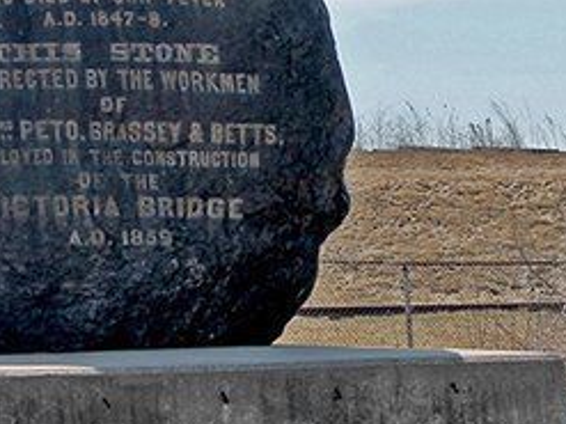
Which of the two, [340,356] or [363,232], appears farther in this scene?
[363,232]

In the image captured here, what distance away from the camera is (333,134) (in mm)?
10897

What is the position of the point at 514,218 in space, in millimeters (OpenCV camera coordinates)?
(5620, 167, 48118)

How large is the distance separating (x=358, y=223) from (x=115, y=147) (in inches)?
1437

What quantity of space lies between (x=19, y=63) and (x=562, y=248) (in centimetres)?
3563

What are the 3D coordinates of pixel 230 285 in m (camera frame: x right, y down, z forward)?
(-0.28, 0.40, 10.68)

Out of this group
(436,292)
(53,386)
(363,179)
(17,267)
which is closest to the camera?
(53,386)

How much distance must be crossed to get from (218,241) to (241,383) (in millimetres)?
1911

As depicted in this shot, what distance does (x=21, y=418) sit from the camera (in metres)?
8.50

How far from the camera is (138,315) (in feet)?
34.2

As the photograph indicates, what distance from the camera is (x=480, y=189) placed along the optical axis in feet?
166

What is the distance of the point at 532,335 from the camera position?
1675 centimetres

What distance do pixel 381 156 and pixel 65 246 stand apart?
1879 inches

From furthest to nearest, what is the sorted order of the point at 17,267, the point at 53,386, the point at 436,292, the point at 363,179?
the point at 363,179, the point at 436,292, the point at 17,267, the point at 53,386

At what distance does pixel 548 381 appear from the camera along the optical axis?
944cm

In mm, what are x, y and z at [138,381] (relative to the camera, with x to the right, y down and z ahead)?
(-633, 743, 8679)

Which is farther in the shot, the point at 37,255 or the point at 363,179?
the point at 363,179

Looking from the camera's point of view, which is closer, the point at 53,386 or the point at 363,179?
the point at 53,386

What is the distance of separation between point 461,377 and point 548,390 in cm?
48

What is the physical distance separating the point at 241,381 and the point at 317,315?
20641 millimetres

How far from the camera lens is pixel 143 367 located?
28.8 ft

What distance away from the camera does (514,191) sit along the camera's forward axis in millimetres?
50440

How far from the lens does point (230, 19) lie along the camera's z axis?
10806mm
